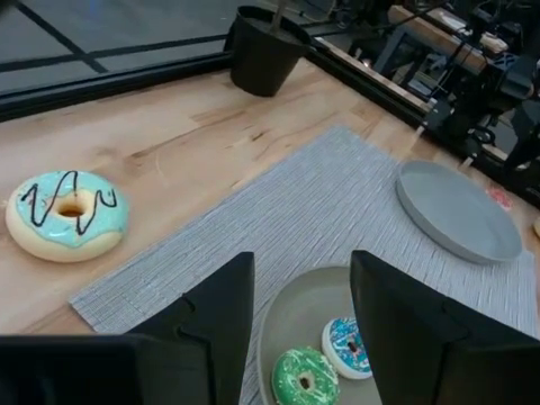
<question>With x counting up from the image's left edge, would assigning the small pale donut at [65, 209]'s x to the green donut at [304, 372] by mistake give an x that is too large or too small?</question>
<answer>too small</answer>
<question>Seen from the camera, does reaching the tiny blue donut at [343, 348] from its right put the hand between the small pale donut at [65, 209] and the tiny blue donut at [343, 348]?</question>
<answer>no</answer>
